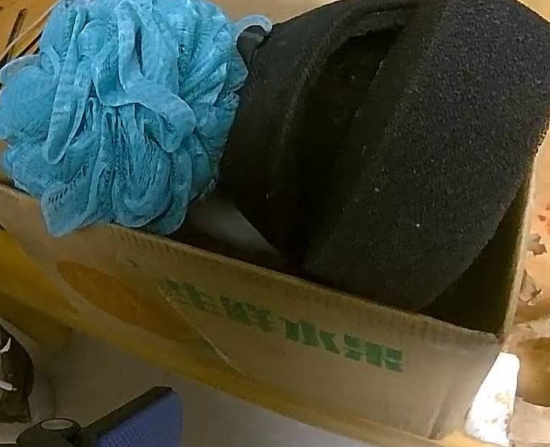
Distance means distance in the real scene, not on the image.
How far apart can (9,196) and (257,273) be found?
13.4 cm

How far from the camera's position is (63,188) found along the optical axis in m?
0.22

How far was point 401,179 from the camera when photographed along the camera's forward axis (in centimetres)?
16.4

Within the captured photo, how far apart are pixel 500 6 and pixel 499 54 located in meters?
0.02

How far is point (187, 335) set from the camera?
1.088 feet

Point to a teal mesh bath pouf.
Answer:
(117, 113)

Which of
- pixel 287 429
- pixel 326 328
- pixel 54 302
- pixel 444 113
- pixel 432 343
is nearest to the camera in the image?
pixel 444 113

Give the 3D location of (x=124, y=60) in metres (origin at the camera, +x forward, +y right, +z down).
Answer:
(0.201, -0.055, -0.057)

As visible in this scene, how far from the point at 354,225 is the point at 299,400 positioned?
0.20 m

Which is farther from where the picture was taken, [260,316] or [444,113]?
[260,316]

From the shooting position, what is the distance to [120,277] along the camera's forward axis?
0.914 feet

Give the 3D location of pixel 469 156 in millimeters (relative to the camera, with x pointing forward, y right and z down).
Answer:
(161, 54, -19)

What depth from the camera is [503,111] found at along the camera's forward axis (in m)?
0.16

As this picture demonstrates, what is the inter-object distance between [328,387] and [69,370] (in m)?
1.05

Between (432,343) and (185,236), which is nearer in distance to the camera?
(432,343)

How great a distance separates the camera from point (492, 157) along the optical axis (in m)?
0.16

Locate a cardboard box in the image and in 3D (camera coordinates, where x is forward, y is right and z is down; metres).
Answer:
(306, 333), at (0.240, 0.013, 0.045)

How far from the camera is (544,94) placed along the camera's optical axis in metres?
0.16

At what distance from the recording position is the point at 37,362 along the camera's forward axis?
1206 millimetres
